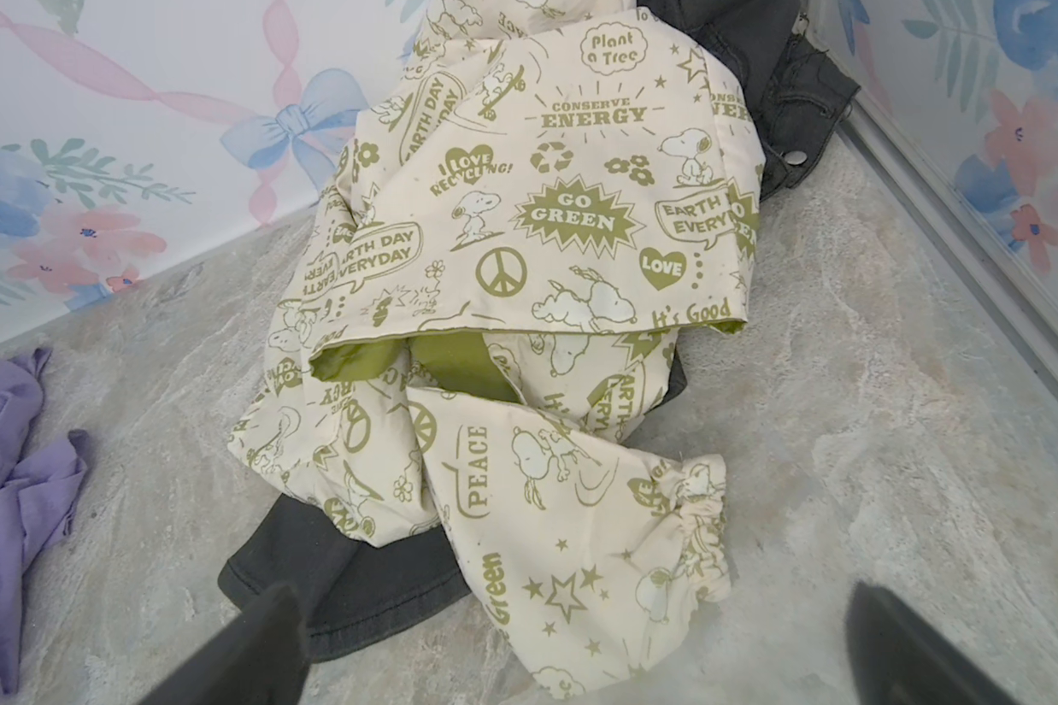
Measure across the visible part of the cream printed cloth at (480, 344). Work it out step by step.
True span ≈ 39.6 cm
Opposite edges: (370, 542), (660, 22)
Span in the image = √((660 − 370)² + (542 − 22)²) = 595 px
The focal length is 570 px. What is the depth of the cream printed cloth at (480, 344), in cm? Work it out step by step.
Distance from the camera = focal length × true span ÷ span in the image = 570 × 39.6 ÷ 595 = 37.9 cm
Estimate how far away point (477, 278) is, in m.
0.344
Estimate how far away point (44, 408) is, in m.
0.556
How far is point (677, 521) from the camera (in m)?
0.342
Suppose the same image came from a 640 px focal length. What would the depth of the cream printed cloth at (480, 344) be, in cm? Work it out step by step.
Distance from the camera = focal length × true span ÷ span in the image = 640 × 39.6 ÷ 595 = 42.6 cm
